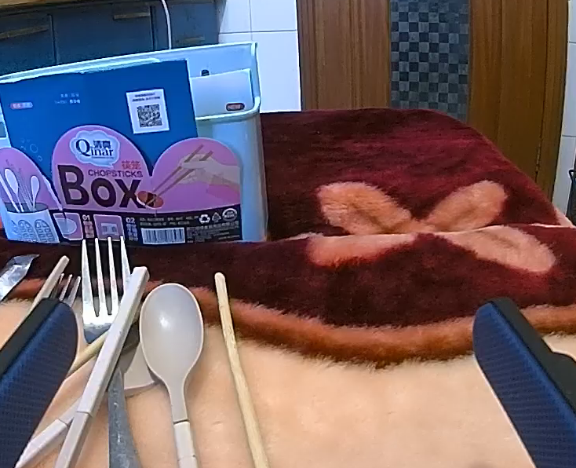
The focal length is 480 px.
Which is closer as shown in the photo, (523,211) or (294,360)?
(294,360)

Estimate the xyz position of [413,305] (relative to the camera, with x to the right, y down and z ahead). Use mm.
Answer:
(58, 34, 218)

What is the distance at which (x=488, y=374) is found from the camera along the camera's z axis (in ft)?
0.337

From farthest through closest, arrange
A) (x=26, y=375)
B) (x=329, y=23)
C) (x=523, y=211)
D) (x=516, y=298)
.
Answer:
(x=329, y=23) → (x=523, y=211) → (x=516, y=298) → (x=26, y=375)

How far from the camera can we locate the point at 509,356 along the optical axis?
92 millimetres

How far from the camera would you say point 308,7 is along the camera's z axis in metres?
1.399

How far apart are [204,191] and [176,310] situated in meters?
0.087

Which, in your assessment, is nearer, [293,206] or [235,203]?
[235,203]

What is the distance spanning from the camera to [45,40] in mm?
856

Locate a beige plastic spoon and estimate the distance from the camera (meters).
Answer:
(174, 330), 0.195 meters

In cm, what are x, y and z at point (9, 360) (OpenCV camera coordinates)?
(-5.3, 2.6, 7.9)

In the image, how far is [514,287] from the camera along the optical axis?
22.2 cm

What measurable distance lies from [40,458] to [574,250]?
0.913ft

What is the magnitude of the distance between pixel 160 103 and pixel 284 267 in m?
0.108

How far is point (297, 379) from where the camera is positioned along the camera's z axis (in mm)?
181

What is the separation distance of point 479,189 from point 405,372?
8.01 inches

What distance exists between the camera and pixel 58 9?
0.867m

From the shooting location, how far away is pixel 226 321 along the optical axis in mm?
207
